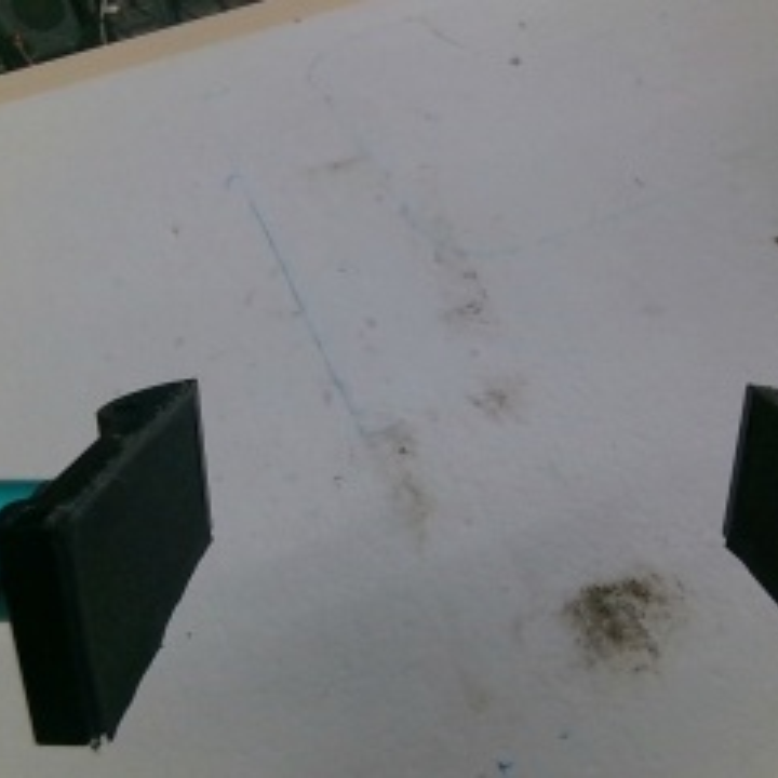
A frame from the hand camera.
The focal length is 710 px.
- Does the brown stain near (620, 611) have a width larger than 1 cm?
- Yes.
